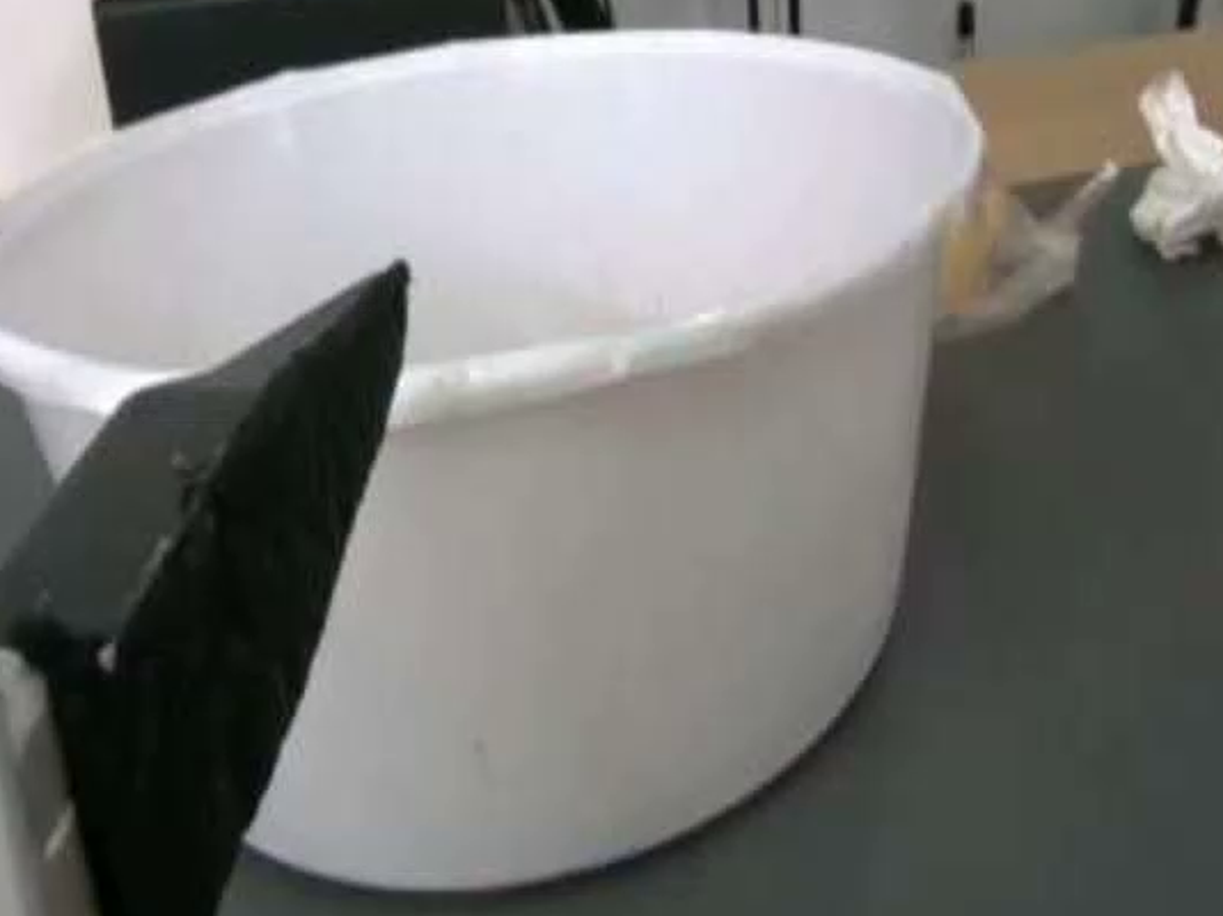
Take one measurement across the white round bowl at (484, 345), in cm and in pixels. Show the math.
Real size ≈ 21.6 cm
Edges: (431, 48), (579, 870)
Apparent size = √((579 − 431)² + (870 − 48)²) = 835 px
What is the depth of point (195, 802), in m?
0.085
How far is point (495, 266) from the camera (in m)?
0.358
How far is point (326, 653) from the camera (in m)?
0.192
